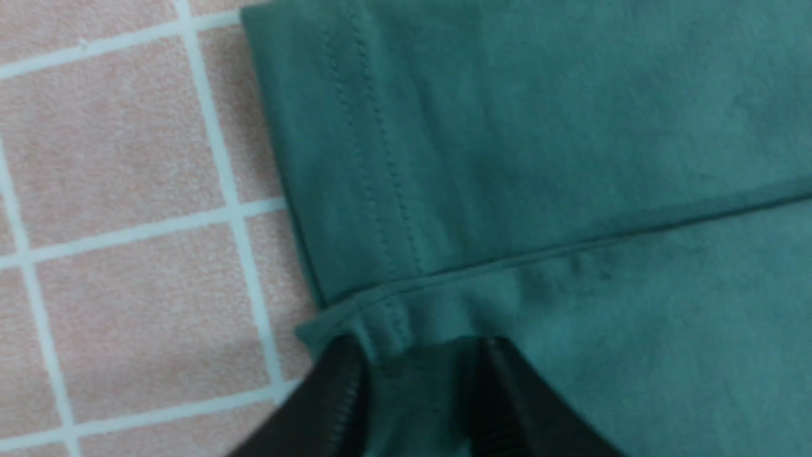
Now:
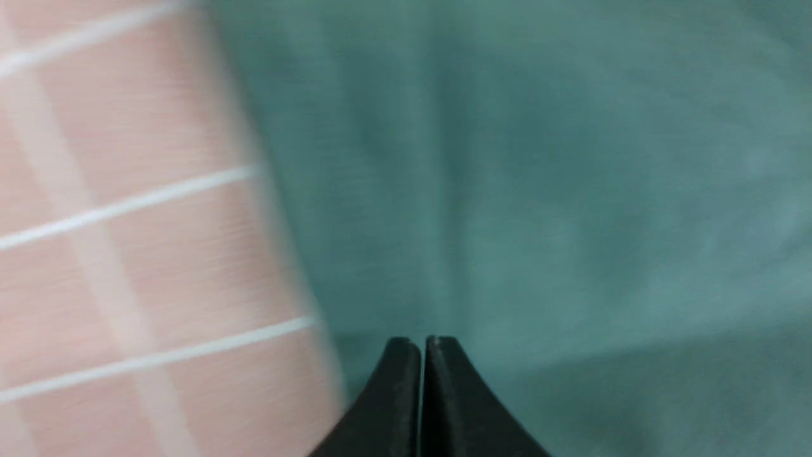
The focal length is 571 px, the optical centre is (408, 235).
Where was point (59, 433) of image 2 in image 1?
out of view
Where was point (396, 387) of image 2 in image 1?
on the gripper
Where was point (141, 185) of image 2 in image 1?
[61, 226]
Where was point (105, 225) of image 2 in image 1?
[13, 271]
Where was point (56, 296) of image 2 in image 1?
out of view
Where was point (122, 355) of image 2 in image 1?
[20, 430]
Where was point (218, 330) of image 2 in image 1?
[142, 404]
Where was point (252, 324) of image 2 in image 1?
[185, 398]
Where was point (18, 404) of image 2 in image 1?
out of view
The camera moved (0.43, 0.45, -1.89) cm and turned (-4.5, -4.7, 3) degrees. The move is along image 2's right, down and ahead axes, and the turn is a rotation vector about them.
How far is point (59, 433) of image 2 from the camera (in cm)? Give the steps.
Match in image 1: out of view, so can't triangulate
Estimated depth ≈ 16.3 cm
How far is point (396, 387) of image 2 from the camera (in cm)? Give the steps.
Match in image 1: it moves with the camera, so can't triangulate
Estimated depth ≈ 9.2 cm
